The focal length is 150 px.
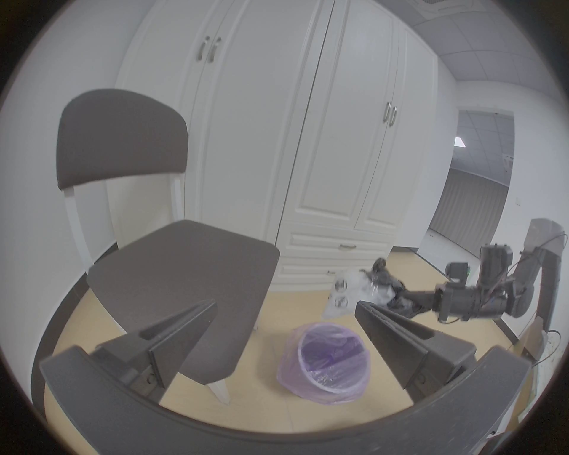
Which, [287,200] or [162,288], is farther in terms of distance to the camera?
[287,200]

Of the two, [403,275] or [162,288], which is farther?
[403,275]

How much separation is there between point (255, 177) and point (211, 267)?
376 mm

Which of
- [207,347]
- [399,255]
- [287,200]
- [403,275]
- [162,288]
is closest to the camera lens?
[207,347]

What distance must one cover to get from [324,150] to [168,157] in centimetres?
54.8

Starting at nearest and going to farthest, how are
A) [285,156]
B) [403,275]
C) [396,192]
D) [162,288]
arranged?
[162,288] < [285,156] < [396,192] < [403,275]

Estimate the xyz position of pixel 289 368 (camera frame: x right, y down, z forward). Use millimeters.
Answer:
(16, 389, 329)

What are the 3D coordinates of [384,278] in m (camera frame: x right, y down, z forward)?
(0.192, 0.095, 0.249)

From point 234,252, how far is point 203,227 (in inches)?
6.81

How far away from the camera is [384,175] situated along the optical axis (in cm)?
66.8

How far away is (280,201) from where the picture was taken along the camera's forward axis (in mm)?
621

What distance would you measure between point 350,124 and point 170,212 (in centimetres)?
81.5

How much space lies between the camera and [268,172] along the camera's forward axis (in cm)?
55.9

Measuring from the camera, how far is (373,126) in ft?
1.792

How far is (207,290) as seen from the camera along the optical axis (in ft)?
0.826

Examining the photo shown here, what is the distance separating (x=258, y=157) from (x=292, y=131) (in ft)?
0.517

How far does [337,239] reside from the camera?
76.4 cm

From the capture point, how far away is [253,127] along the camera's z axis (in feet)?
1.560

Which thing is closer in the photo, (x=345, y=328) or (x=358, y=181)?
(x=345, y=328)

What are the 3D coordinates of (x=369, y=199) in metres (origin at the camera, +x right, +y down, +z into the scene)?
(0.435, -0.146, 0.709)

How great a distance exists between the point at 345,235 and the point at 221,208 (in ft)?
2.001

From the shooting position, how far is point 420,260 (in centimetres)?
174.1

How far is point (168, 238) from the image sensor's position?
0.356 meters
